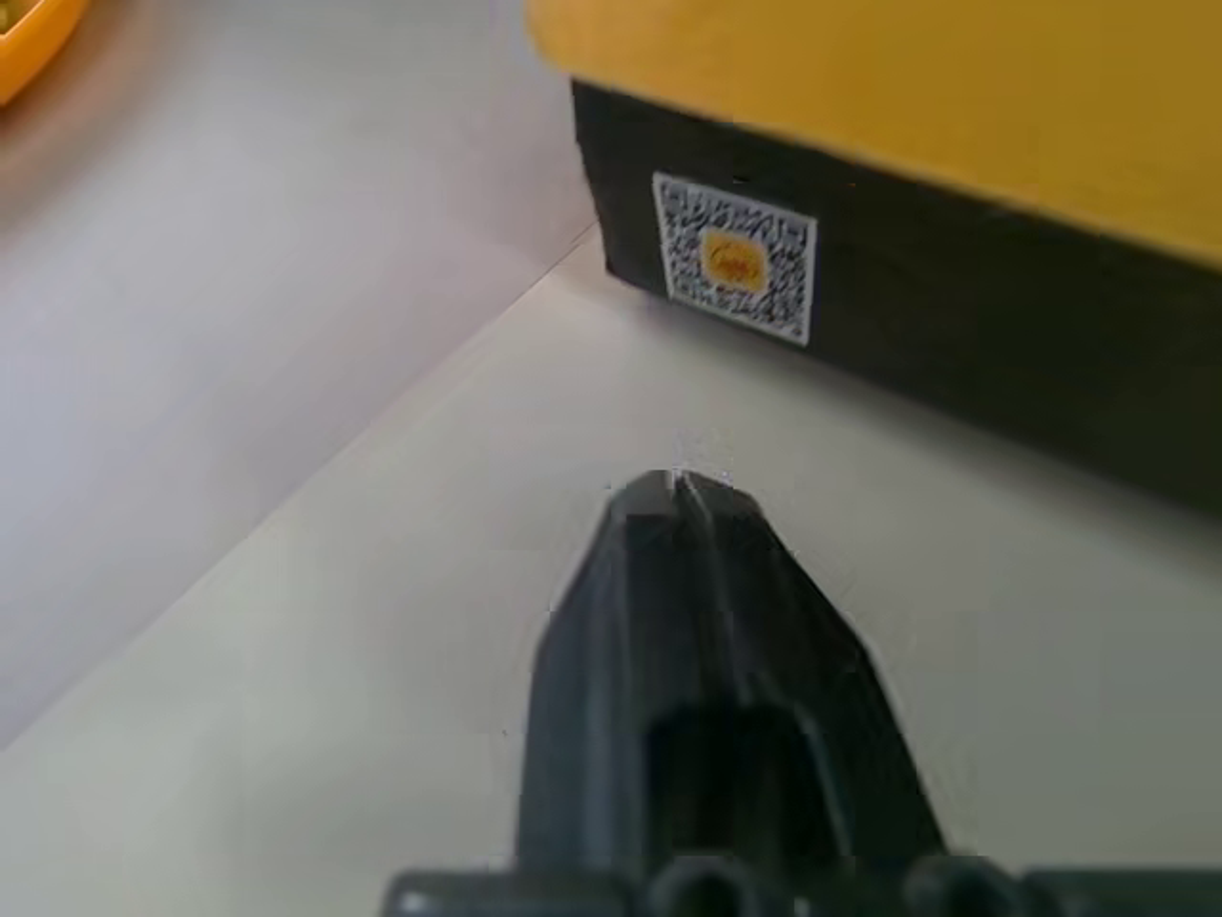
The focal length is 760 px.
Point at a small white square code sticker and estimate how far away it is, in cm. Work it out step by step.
Pixel: (736, 260)
Opposite edges: (660, 235), (813, 283)
Span in the image = sqrt((813 - 660)^2 + (283 - 235)^2) = 160 px
Actual span: about 2.5 cm
Depth = focal length * actual span / span in the image = 760 * 2.5 / 160 = 11.9 cm
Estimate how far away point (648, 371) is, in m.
0.13
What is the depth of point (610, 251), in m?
0.12
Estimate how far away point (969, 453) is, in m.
0.11
